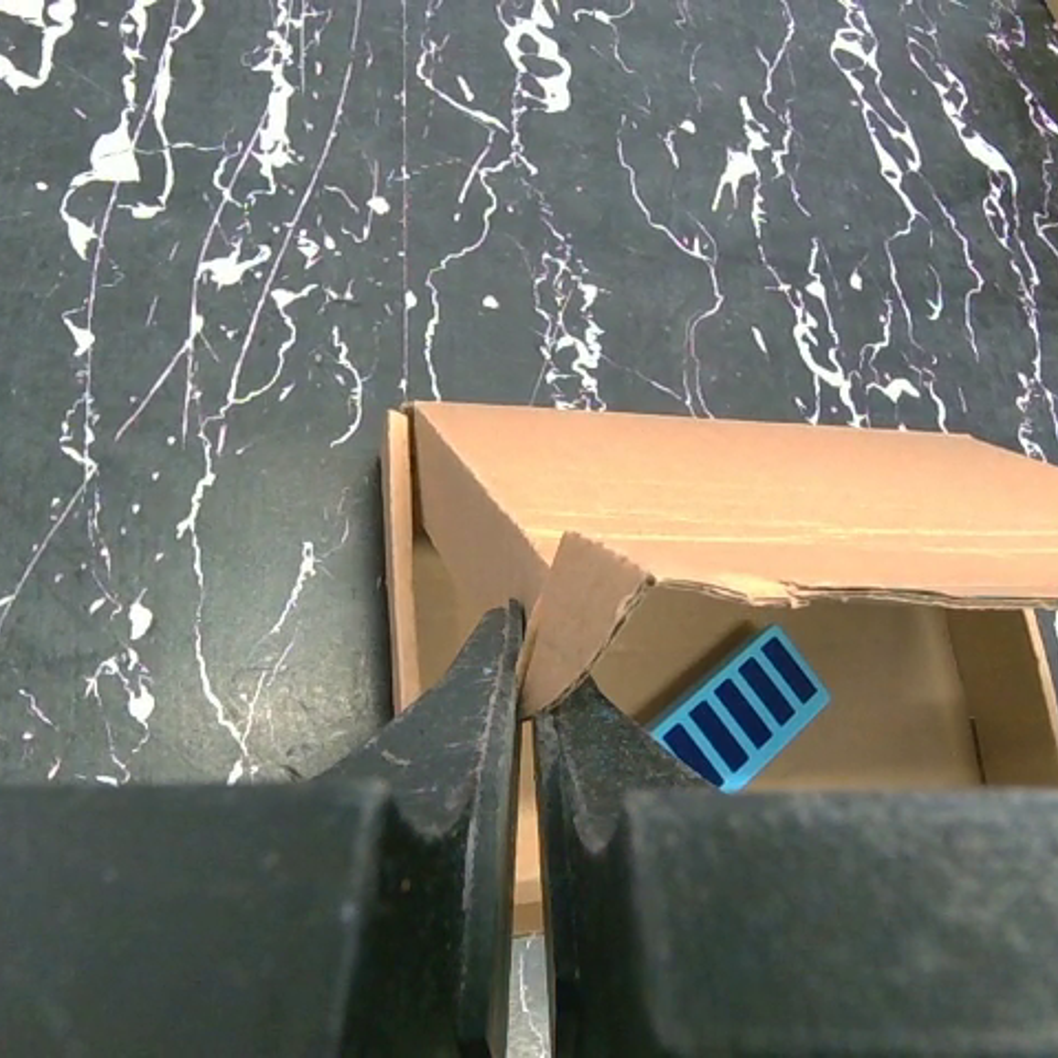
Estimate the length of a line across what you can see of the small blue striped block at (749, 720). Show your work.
Actual span ≈ 2.8 cm
Endpoints: (712, 677), (776, 750)
Span in the image = √((776 − 712)² + (750 − 677)²) = 97 px
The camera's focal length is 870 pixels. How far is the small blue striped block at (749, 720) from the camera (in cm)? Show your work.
Distance from the camera = focal length × actual span / span in the image = 870 × 2.8 / 97 = 25.1 cm
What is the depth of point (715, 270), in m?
0.322
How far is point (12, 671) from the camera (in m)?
0.211
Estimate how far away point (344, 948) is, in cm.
3.3
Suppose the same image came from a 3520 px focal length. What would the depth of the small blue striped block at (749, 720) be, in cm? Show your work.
Distance from the camera = focal length × actual span / span in the image = 3520 × 2.8 / 97 = 101.6 cm
